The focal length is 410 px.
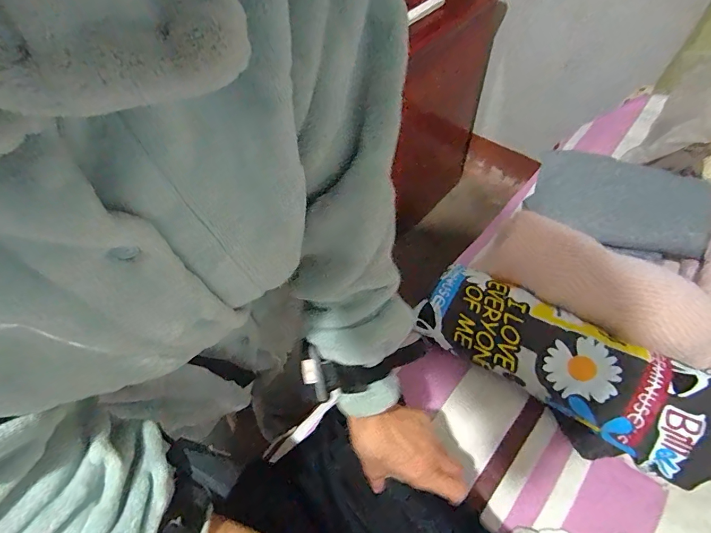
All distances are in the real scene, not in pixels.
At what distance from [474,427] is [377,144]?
43.3cm

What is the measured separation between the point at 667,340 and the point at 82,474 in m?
0.634

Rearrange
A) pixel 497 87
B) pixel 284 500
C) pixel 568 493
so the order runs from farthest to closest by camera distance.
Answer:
pixel 497 87 > pixel 568 493 > pixel 284 500

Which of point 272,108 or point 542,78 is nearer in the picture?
point 272,108

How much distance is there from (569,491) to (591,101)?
1003 mm

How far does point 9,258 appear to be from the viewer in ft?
0.559

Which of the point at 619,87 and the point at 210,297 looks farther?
the point at 619,87

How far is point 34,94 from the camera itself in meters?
0.110

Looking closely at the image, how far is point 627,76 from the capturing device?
105.1 cm

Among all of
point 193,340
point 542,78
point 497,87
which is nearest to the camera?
point 193,340

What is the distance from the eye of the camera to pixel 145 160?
175mm

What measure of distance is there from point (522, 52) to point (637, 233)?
791 mm

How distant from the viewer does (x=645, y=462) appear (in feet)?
1.600

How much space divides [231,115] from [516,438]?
534 millimetres

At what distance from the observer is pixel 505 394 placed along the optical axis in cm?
56.9

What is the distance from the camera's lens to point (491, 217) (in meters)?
1.685

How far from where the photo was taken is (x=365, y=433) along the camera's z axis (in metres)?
0.417

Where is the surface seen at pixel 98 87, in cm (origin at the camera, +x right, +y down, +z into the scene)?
(-7.0, -4.9, 10.9)

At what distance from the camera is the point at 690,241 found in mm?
656

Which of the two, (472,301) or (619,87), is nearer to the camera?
(472,301)

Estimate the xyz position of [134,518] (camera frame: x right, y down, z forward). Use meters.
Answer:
(-0.171, 0.194, 0.310)

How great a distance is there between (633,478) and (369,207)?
0.511 meters

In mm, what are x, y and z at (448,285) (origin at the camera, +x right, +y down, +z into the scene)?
(129, 27, 581)
